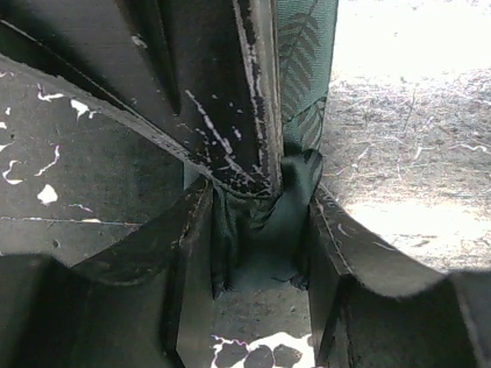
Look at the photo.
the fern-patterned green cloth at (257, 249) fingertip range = 1 inch.
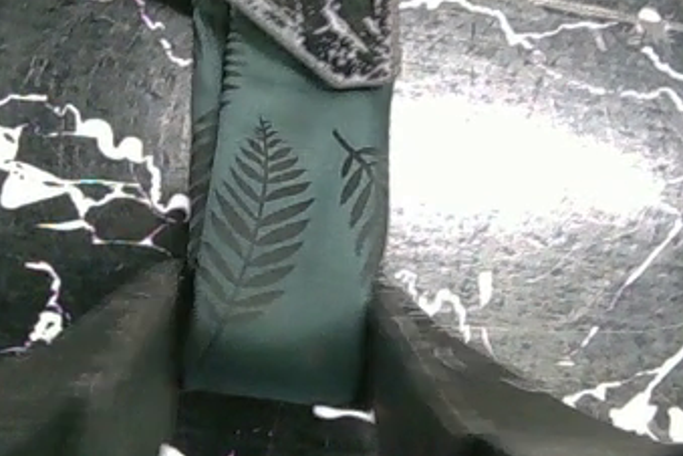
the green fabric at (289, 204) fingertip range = 1 inch.
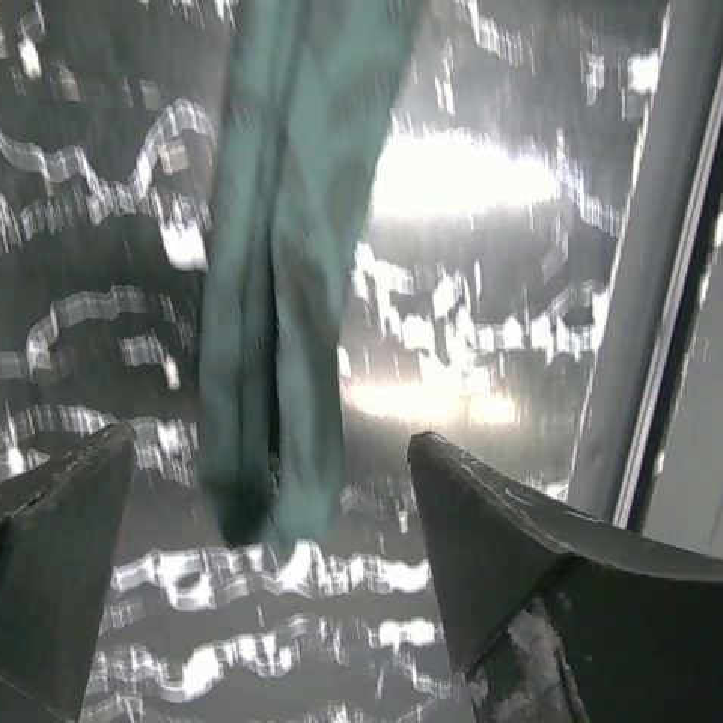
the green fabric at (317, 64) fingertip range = 7 inches.
